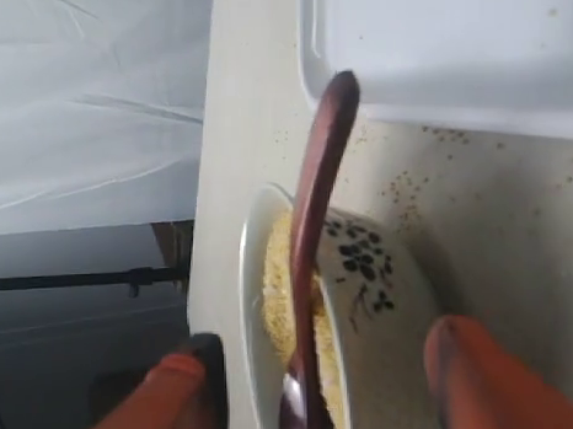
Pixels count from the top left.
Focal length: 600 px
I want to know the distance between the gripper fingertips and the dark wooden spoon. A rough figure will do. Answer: About 114 mm
